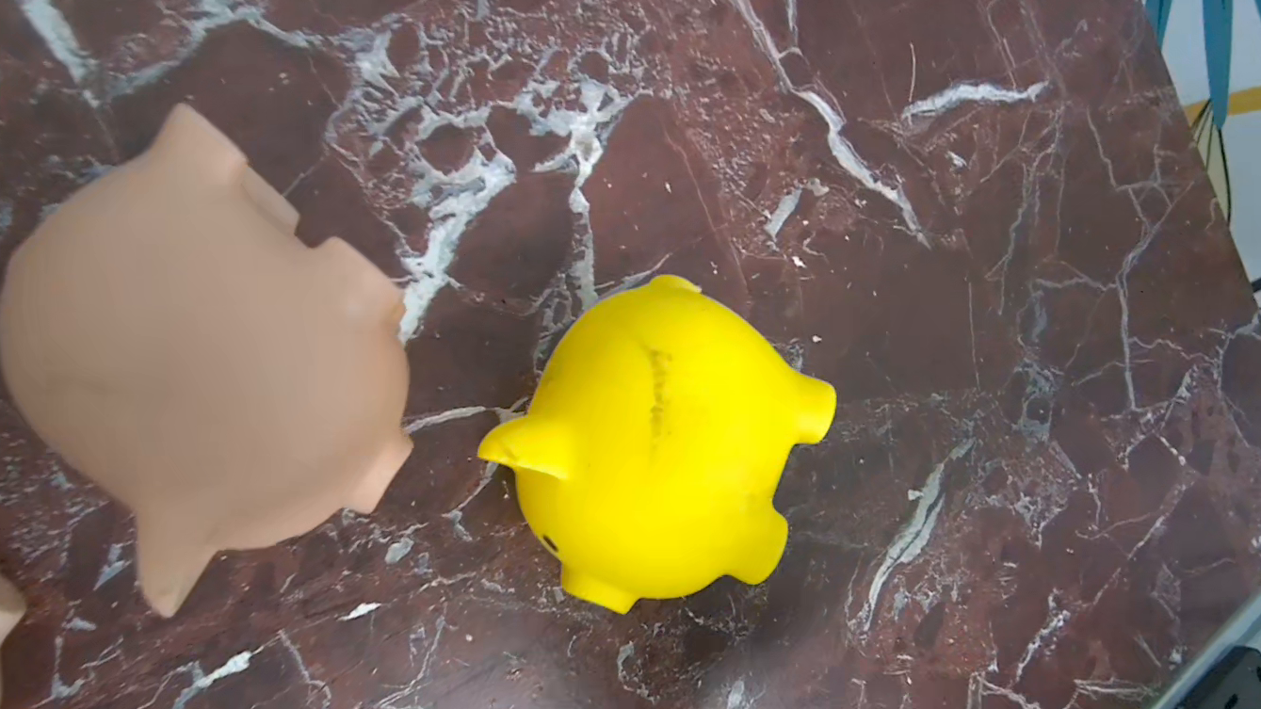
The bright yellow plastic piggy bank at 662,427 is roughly 104 mm across.
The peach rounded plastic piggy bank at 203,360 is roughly 96 mm across.
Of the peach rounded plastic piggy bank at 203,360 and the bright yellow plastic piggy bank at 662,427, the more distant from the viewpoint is the bright yellow plastic piggy bank.
